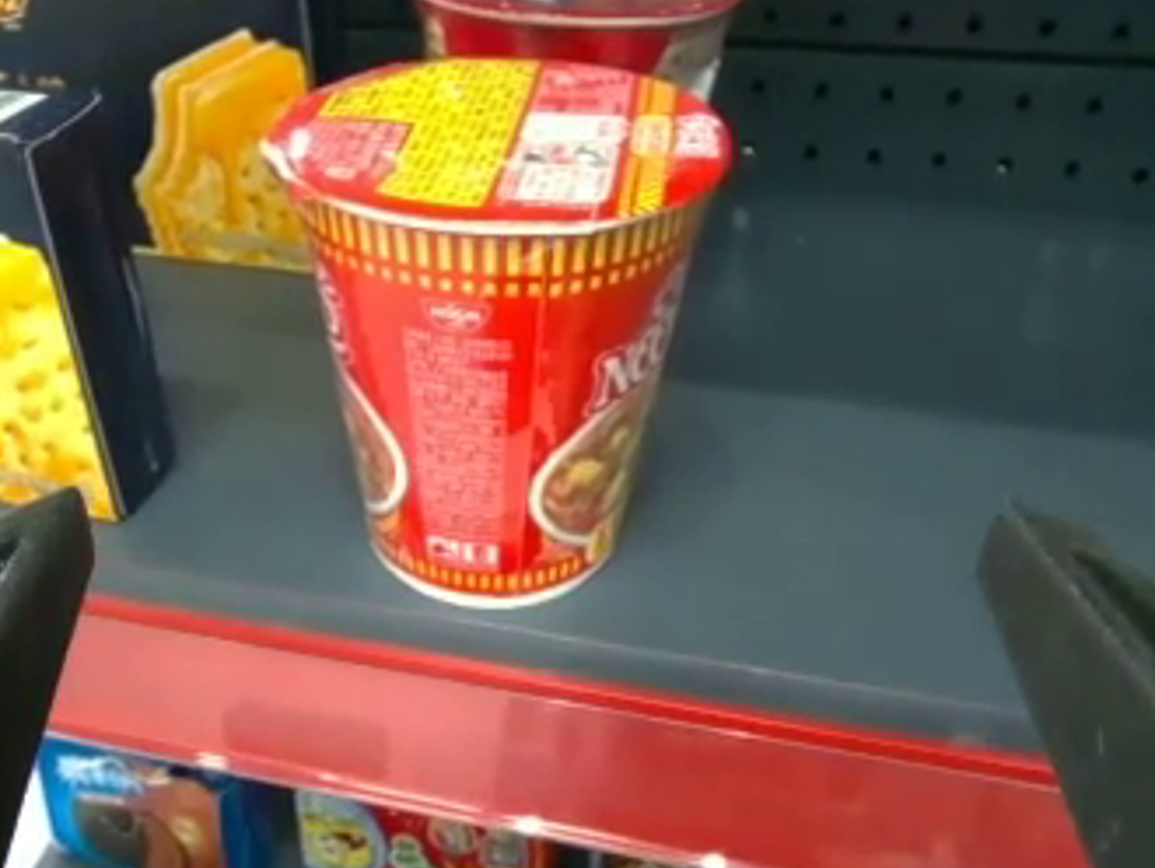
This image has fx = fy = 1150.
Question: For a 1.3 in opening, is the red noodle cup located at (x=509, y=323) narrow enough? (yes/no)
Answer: no

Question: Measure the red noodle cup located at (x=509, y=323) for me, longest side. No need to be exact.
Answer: 5 in

